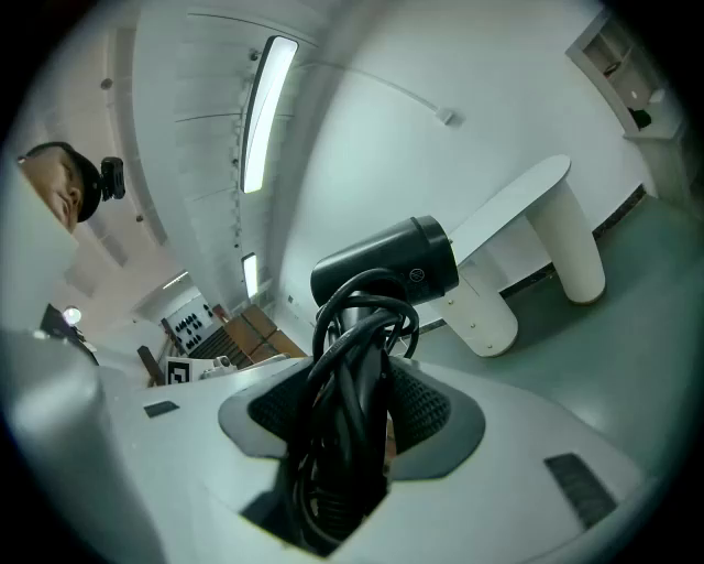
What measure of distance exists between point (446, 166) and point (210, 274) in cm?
288.4

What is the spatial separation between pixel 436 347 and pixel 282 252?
2558 mm

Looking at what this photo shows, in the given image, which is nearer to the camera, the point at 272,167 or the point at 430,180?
the point at 430,180

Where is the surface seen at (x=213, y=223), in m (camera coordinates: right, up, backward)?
(-1.513, 0.620, -1.467)

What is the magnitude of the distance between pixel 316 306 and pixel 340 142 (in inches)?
97.75

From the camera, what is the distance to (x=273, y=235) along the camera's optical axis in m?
2.456

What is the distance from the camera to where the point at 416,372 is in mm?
81

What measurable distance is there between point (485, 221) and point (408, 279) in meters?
0.956

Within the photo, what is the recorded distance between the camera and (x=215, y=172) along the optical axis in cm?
108.8

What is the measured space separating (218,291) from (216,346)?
3.251 metres

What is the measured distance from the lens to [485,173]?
79.4 centimetres

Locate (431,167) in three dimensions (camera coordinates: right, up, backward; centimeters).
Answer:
(56.5, 78.3, -97.1)

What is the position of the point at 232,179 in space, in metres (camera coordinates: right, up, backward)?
(-1.182, 1.000, -1.294)

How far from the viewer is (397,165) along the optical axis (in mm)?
1084

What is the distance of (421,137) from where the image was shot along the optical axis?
87.8 centimetres

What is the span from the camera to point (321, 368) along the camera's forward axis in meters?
0.090

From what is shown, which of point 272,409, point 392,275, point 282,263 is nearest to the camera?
point 272,409

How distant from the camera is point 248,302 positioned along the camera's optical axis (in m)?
3.260

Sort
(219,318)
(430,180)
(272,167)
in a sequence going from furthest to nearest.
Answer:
(219,318) > (272,167) > (430,180)

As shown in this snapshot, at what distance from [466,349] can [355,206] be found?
162.6cm

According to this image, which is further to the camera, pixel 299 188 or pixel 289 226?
pixel 289 226

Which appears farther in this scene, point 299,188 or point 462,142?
point 299,188

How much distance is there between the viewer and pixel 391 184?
1194 millimetres
